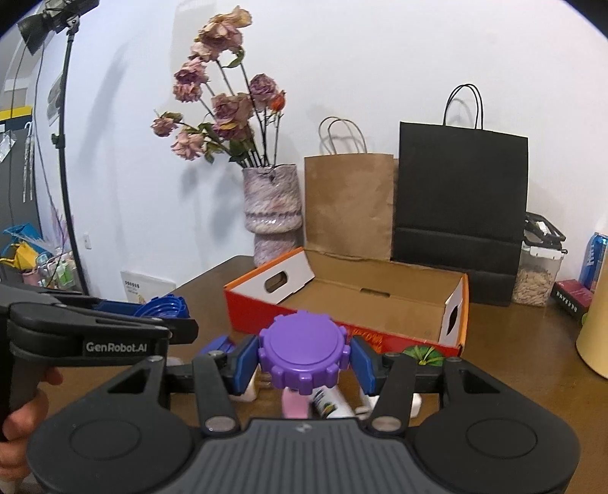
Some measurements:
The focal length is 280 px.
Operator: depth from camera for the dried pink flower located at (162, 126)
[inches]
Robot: 21.7 inches.
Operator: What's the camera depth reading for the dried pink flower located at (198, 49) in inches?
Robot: 15.3 inches.
